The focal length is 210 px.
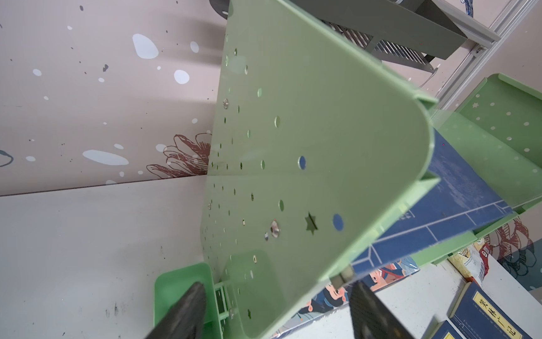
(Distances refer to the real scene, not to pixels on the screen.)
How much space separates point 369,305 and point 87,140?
1.506 feet

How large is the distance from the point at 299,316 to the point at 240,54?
22.4 centimetres

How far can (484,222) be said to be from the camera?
14.5cm

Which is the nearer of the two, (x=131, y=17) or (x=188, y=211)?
(x=131, y=17)

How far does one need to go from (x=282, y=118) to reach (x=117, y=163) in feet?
1.397

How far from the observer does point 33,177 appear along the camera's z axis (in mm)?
366

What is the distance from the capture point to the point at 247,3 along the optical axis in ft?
0.474

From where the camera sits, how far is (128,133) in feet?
1.270

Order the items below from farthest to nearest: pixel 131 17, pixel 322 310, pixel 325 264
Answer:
pixel 131 17 > pixel 322 310 > pixel 325 264

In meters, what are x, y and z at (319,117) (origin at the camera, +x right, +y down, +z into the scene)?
(0.019, -0.020, 0.084)

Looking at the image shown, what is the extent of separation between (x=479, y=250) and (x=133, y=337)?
77.9 cm

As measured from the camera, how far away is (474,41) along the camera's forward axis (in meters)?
0.536

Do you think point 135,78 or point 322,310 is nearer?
point 322,310

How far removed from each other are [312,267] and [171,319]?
5.7cm

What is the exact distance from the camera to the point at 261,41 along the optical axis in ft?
0.418

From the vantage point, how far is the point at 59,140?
13.74 inches

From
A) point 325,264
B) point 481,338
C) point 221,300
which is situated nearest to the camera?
point 325,264

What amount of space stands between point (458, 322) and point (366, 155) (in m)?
0.564

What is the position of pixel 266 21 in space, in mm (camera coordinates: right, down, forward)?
(-2, -79, 121)

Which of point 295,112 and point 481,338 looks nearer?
point 295,112

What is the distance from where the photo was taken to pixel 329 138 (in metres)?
0.079

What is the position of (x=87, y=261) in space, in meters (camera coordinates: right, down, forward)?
(-0.270, 0.127, 0.321)

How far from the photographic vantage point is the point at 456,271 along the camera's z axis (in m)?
0.510
